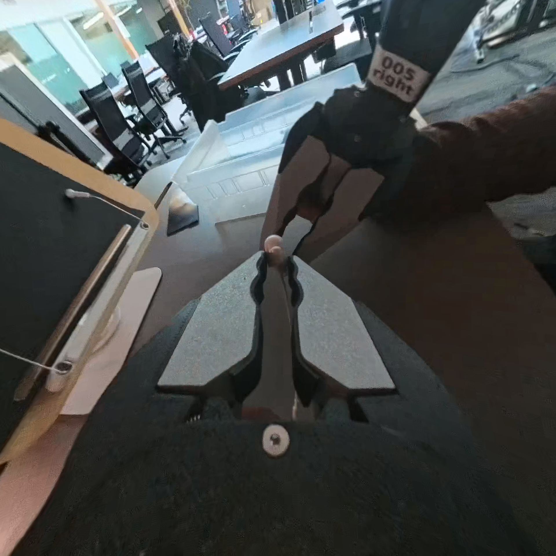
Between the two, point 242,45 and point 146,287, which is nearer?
point 146,287

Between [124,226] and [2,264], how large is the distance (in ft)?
0.407

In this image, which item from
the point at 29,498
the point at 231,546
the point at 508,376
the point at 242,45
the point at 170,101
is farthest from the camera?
the point at 170,101

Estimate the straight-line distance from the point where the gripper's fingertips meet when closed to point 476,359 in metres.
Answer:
0.174

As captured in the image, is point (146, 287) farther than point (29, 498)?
Yes

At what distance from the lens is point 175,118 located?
4.363 metres

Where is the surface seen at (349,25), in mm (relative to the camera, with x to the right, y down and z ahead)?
(703, -2472, 2280)

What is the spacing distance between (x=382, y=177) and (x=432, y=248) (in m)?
0.127

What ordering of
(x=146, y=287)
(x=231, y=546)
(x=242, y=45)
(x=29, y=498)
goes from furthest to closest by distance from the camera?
(x=242, y=45), (x=146, y=287), (x=29, y=498), (x=231, y=546)

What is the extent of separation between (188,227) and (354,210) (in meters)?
0.386

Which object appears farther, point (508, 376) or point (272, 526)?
point (508, 376)

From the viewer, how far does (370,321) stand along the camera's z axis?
3.37 inches

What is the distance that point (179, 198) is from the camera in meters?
0.554

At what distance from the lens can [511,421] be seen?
0.154m

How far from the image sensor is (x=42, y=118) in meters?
0.664

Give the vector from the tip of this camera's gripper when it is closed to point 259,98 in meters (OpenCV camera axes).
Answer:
(-0.150, -1.413, 1.701)

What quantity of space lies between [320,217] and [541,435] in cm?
19.5

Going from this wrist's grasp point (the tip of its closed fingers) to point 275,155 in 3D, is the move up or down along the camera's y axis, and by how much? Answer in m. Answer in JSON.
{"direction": "up", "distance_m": 0.142}

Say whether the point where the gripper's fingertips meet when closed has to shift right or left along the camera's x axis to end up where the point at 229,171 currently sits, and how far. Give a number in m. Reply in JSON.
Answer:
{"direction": "left", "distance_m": 0.069}

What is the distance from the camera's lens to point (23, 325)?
21.2 centimetres

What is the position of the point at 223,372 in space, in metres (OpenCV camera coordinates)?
(-0.016, 0.027, 0.068)

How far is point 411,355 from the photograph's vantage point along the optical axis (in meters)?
0.073

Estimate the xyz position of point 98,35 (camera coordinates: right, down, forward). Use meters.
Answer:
(-3.691, -4.988, 4.792)

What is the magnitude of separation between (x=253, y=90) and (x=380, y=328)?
252.8 centimetres

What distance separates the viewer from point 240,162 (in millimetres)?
318

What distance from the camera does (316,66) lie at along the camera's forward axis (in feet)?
10.443

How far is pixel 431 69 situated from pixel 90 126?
352.8cm
